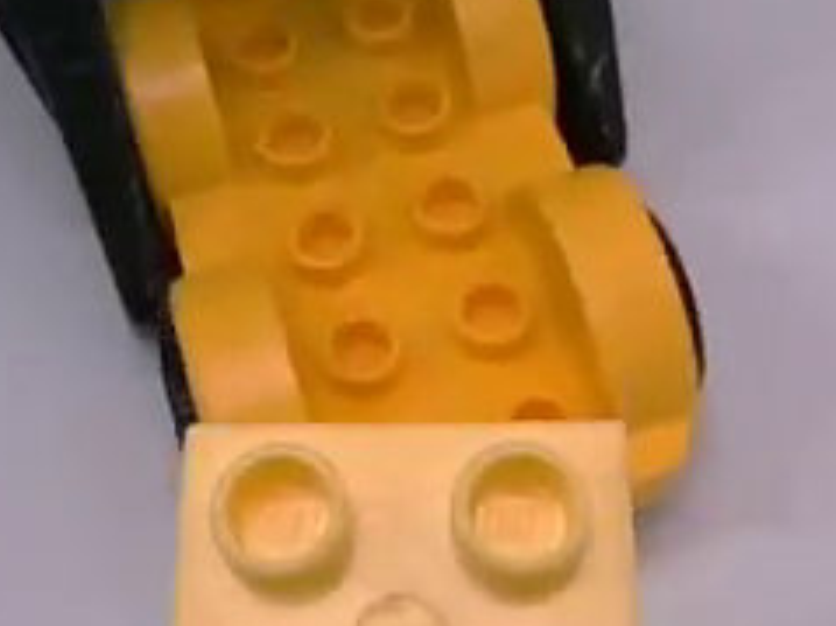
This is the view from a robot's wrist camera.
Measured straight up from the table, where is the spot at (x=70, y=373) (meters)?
0.000 meters
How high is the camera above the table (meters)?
0.161 meters
